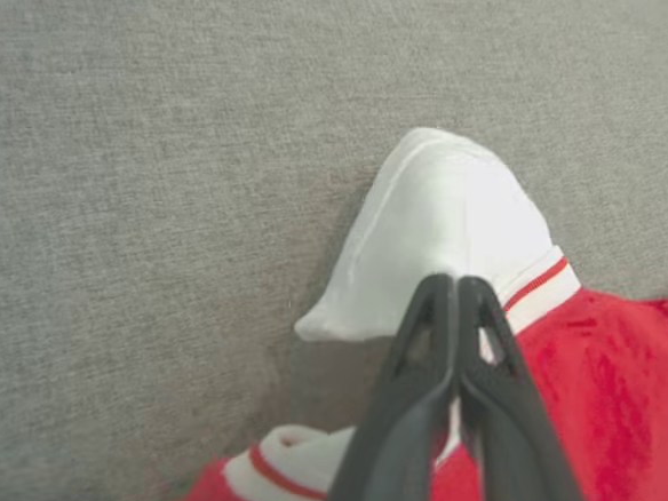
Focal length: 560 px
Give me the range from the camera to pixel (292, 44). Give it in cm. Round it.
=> approx. 23 cm
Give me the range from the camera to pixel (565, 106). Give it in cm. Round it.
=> approx. 28 cm
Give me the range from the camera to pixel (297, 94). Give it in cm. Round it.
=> approx. 23 cm
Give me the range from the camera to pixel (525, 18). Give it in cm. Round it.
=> approx. 30 cm
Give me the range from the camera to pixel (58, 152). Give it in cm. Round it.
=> approx. 19 cm
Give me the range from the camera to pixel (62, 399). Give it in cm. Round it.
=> approx. 17 cm
